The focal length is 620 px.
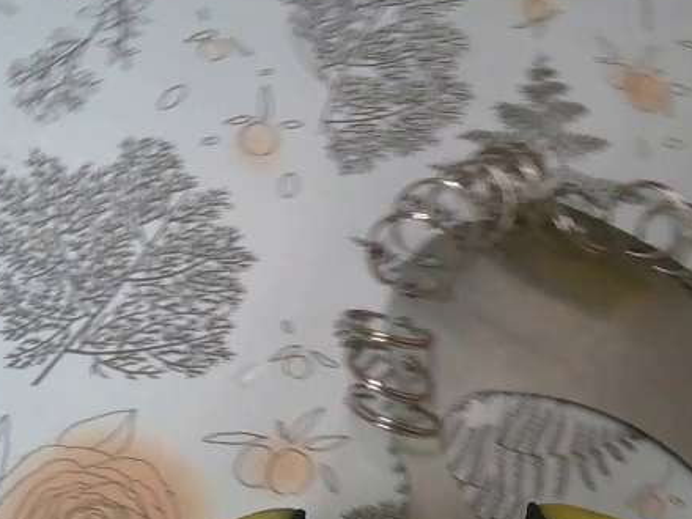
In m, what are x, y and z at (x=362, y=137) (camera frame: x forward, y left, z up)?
(0.165, -0.005, 0.032)

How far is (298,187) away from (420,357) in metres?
0.053

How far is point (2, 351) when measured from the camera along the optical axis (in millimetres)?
137

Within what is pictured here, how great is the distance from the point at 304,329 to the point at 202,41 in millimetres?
77

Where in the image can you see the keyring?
(611, 334)

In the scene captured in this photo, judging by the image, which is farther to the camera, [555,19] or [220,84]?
[555,19]

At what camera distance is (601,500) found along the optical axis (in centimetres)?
15.4

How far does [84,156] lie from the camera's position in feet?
0.493

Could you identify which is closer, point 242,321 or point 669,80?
point 242,321

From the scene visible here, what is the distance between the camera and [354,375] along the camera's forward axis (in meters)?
0.150

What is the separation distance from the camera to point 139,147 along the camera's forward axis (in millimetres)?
153

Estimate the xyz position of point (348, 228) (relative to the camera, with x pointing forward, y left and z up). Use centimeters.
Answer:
(15.8, -0.1, 0.8)

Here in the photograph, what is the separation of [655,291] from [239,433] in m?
0.121

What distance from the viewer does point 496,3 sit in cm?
18.4

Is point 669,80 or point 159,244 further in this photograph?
point 669,80

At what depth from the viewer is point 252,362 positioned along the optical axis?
146 mm

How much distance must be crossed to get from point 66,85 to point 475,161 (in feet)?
0.339

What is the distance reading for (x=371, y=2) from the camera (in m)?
0.175
